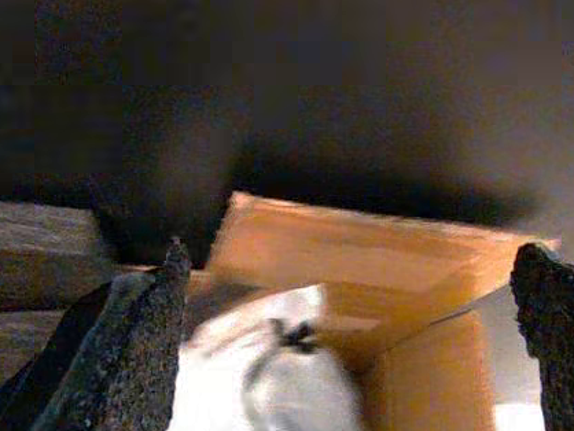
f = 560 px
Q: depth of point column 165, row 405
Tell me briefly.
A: Relative to the camera, point column 165, row 405 sits at a depth of 9.3 centimeters.
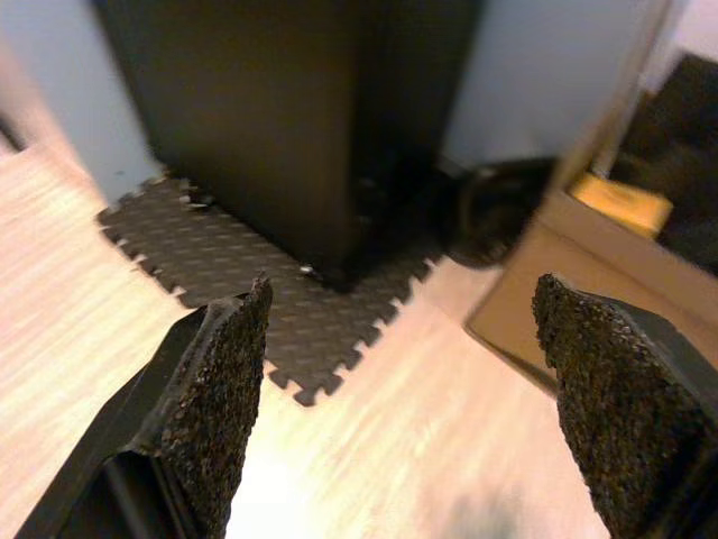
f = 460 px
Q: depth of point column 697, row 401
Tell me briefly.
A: Relative to the camera, point column 697, row 401 sits at a depth of 6.0 centimeters.
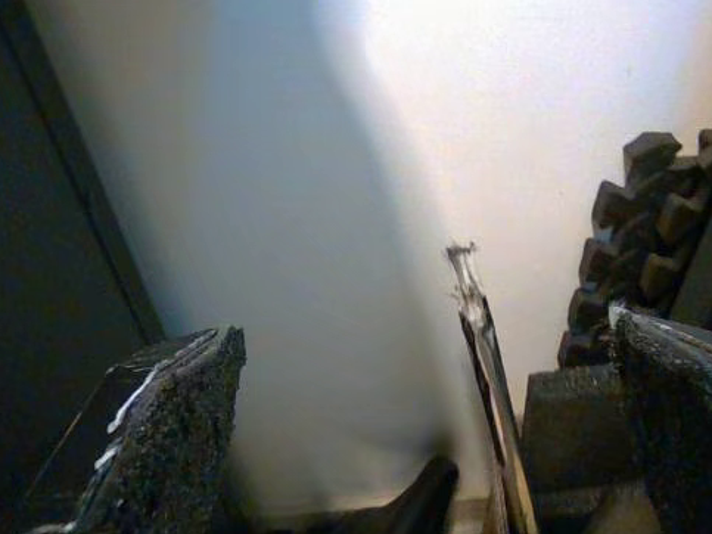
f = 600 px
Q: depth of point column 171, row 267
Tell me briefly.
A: Relative to the camera, point column 171, row 267 sits at a depth of 51.2 centimeters.
